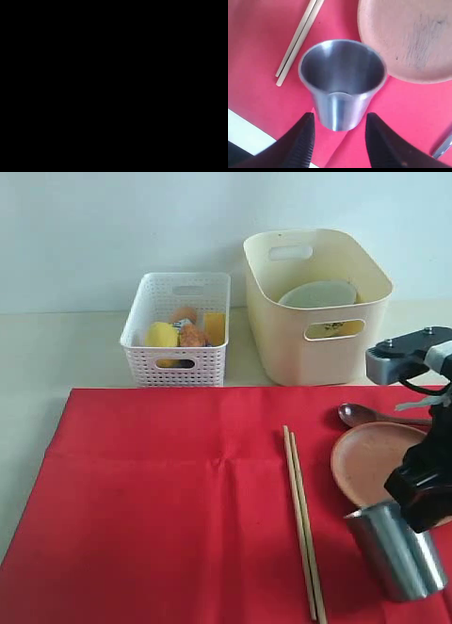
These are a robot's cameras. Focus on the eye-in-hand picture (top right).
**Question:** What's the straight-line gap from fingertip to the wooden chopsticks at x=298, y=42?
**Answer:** About 13.5 centimetres.

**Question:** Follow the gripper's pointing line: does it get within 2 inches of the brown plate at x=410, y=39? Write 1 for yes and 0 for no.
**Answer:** 0

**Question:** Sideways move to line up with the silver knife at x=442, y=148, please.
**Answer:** 13.4 centimetres right.

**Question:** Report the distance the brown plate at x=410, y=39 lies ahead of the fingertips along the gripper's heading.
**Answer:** About 9.8 centimetres.

